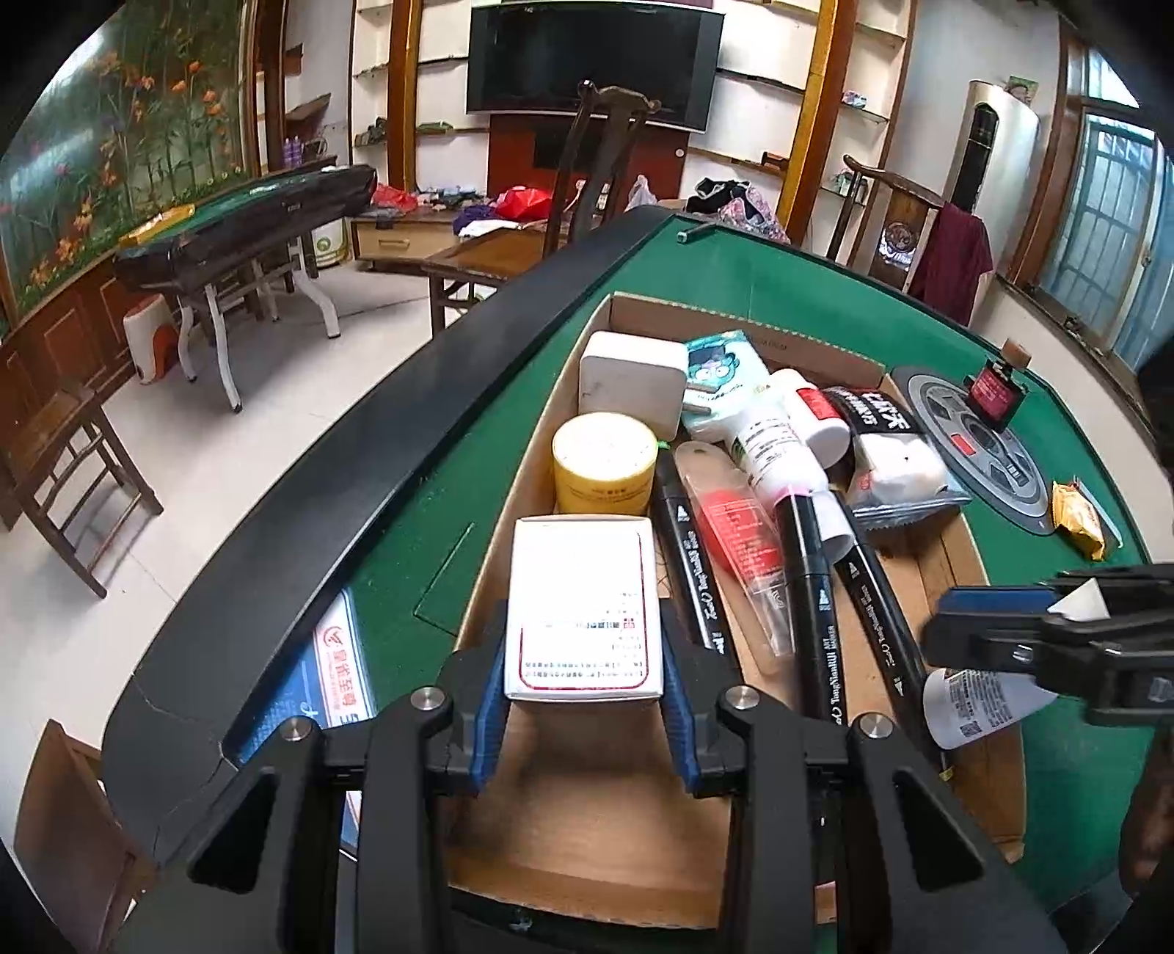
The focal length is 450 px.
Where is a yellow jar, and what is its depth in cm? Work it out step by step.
Location: (604, 463)
Endpoints: (552, 462), (655, 464)
Span in pixels = sqrt((655 - 552)^2 + (464 - 462)^2) = 103 px
Actual span: about 3.8 cm
Distance from the camera = focal length * actual span / span in pixels = 450 * 3.8 / 103 = 16.6 cm
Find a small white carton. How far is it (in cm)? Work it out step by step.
Location: (584, 606)
Endpoints: (508, 608), (659, 608)
Span in pixels = 659 - 508 = 151 px
Actual span: about 3.4 cm
Distance from the camera = focal length * actual span / span in pixels = 450 * 3.4 / 151 = 10.1 cm
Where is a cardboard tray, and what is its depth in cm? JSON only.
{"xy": [764, 331], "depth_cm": 26.3}
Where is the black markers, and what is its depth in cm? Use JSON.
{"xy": [694, 558], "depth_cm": 16.1}
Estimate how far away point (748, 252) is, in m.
0.542
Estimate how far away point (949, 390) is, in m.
0.354
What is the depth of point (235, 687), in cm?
11.3
